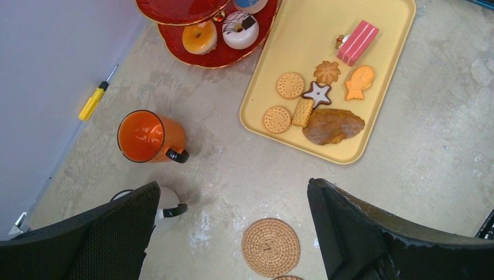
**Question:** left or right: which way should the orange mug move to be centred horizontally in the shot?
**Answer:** right

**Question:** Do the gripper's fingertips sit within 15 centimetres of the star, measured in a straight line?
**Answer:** no

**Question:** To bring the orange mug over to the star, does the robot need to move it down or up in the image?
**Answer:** up

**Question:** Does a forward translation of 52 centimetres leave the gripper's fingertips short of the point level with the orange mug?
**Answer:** no

